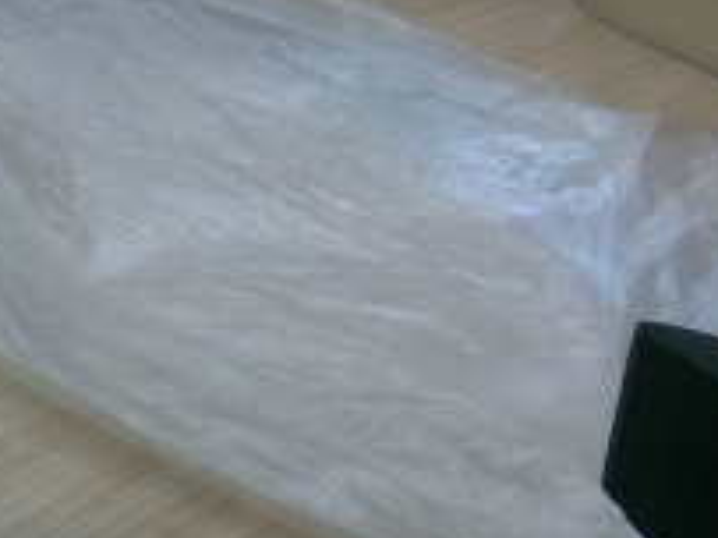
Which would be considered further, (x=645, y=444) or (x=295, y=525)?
(x=295, y=525)

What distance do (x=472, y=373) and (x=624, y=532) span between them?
0.125 feet

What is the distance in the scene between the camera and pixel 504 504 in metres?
0.136

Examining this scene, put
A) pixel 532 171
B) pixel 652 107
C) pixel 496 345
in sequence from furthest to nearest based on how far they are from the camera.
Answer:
pixel 652 107
pixel 532 171
pixel 496 345

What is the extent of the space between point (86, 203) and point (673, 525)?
123 mm

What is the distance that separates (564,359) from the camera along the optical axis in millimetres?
165

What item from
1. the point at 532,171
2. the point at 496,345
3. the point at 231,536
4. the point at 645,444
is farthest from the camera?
the point at 532,171

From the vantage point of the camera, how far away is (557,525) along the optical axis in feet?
0.444

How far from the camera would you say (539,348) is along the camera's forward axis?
165 millimetres

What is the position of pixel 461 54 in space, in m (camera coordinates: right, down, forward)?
(0.028, -0.062, 0.240)

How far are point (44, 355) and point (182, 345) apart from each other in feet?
0.084

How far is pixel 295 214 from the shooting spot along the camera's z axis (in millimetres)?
174

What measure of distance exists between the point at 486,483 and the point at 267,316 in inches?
2.00

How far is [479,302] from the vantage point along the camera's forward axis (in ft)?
0.557

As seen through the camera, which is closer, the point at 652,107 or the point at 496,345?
the point at 496,345

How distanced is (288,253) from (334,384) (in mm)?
34

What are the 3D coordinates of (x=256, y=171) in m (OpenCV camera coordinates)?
(-0.024, -0.023, 0.180)

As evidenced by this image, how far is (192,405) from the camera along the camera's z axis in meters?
0.133

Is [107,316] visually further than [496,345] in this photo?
No

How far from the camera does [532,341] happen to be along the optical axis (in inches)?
6.52

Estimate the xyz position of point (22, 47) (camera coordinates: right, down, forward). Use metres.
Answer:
(-0.087, -0.058, 0.192)

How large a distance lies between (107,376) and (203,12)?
0.131 metres

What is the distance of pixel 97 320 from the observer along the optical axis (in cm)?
13.9
